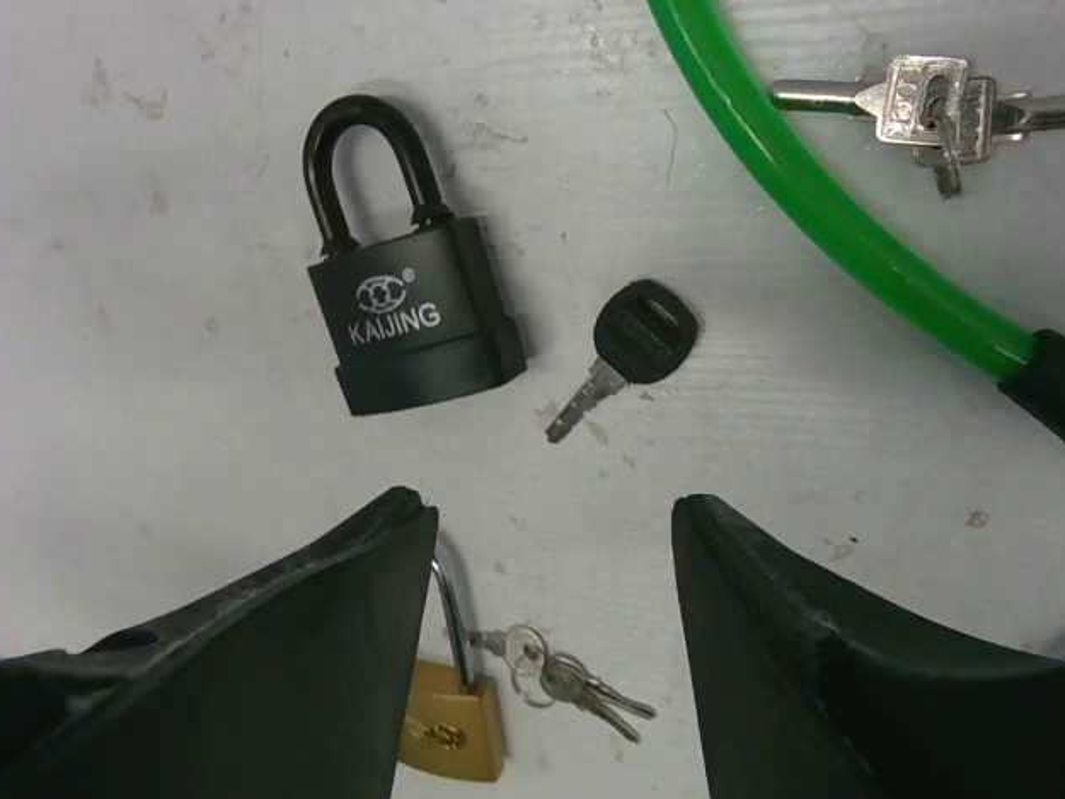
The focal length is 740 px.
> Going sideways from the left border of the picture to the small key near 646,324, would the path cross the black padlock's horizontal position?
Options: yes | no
yes
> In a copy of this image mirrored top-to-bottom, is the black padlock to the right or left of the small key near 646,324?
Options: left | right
left
